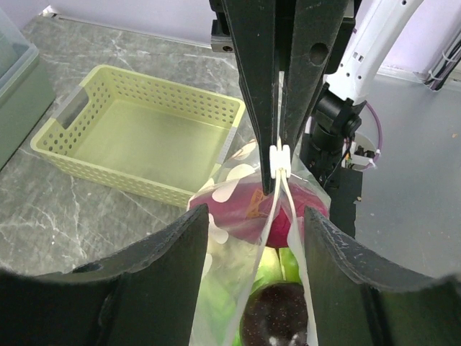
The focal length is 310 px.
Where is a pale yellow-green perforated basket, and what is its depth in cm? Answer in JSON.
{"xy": [119, 173], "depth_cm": 47.0}
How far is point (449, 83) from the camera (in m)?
0.783
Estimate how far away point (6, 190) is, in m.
0.523
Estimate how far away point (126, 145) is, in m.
0.591
